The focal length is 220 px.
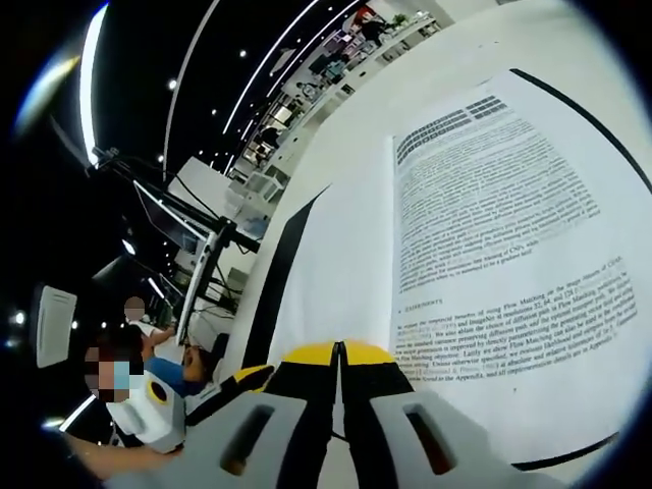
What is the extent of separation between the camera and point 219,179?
4.00 m

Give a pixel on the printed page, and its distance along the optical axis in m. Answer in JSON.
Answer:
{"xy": [499, 214], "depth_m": 0.089}

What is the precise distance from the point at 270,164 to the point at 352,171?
296.0cm

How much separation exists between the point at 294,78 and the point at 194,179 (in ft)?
12.87

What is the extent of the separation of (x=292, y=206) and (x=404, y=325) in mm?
429

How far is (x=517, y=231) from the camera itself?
0.252 ft

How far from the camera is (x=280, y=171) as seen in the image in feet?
9.59

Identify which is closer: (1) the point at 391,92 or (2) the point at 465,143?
(2) the point at 465,143

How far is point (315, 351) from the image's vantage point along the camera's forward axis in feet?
0.30

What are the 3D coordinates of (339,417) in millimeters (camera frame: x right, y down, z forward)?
(3, 108, 107)

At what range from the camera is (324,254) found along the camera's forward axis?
23.8cm

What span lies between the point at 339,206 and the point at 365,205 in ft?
0.20

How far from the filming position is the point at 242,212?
12.475 feet

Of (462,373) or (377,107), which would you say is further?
(377,107)

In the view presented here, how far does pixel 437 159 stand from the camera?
0.489 ft

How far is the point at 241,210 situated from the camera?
3.77m

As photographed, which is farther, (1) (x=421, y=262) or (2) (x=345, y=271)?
(2) (x=345, y=271)

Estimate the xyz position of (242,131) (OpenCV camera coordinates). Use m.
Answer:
(-2.486, -3.172, 4.808)
